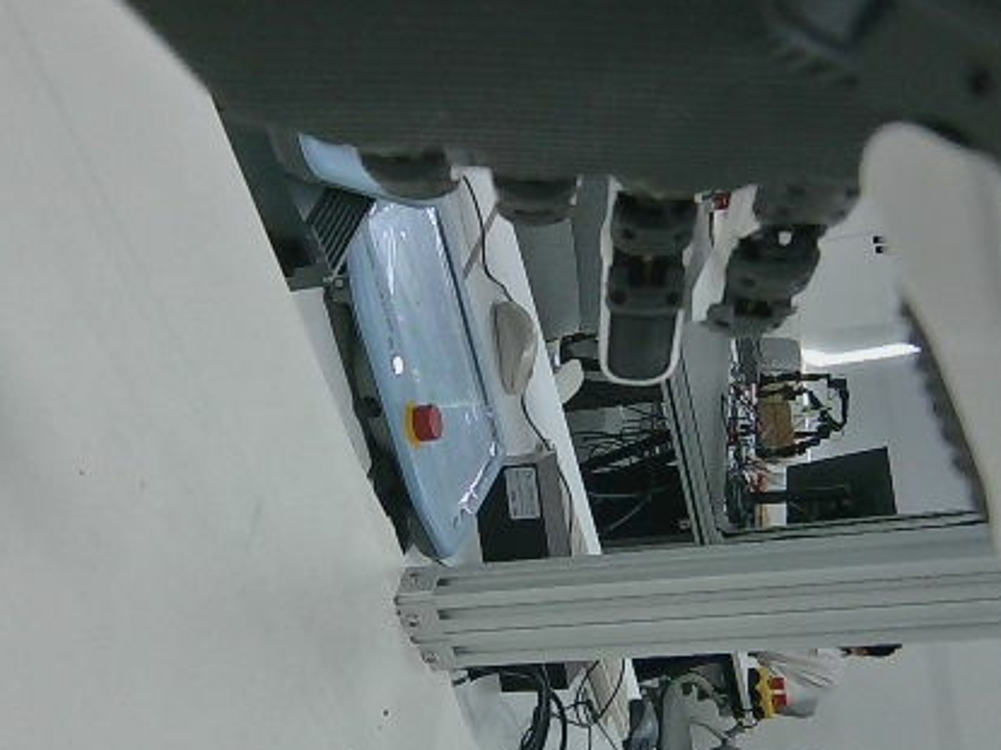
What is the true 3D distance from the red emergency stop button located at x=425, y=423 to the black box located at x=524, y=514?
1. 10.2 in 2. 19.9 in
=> 1. 10.2 in
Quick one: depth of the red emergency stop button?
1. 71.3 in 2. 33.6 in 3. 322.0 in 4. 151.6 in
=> 2. 33.6 in
